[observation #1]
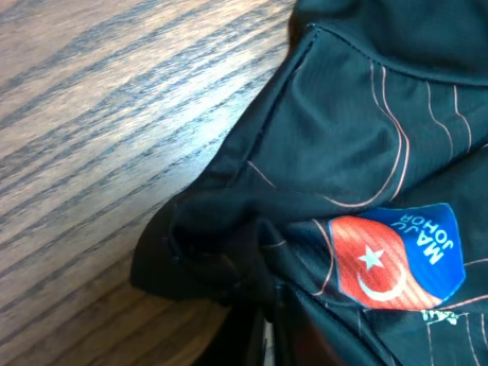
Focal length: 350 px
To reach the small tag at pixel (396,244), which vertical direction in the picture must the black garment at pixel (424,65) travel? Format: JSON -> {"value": "down"}
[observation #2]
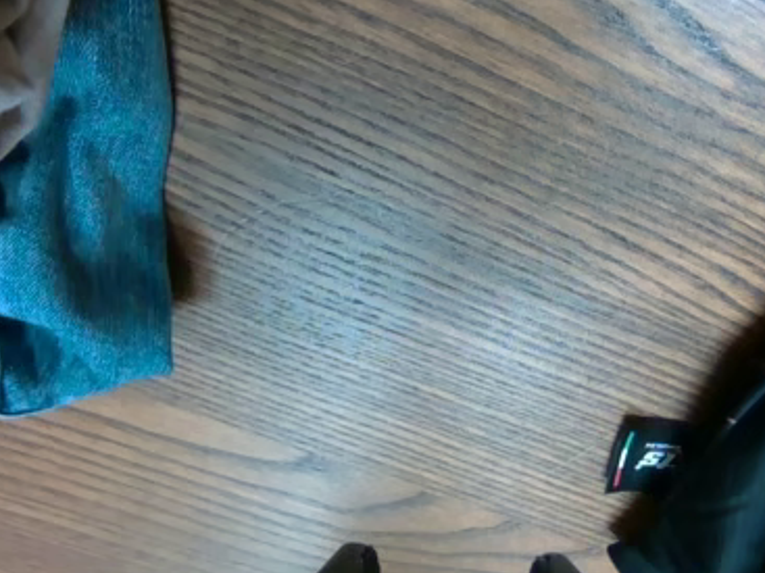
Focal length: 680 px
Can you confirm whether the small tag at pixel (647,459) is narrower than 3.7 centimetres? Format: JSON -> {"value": true}
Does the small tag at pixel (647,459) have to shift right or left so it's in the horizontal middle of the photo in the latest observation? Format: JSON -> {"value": "left"}
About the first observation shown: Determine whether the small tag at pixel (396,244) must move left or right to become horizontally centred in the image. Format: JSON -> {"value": "left"}
